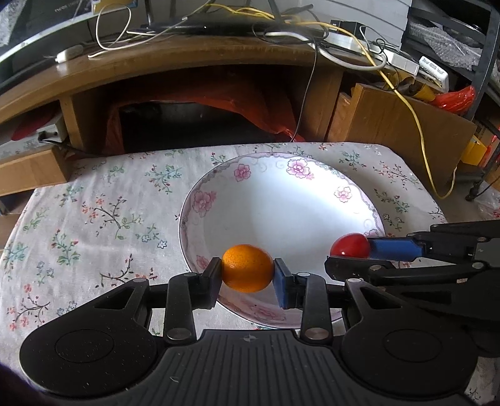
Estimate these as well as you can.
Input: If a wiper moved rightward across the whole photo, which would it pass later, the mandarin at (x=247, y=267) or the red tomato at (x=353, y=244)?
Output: the red tomato
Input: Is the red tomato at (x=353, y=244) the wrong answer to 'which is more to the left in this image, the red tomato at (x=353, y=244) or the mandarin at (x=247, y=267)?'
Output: yes
